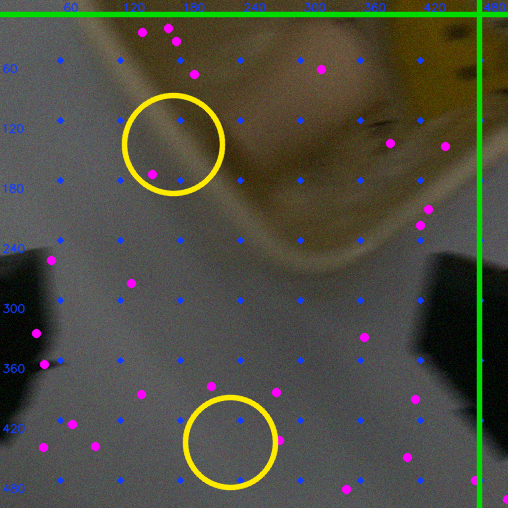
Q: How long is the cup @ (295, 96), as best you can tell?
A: ~8 cm
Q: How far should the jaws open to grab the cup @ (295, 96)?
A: ~6 cm
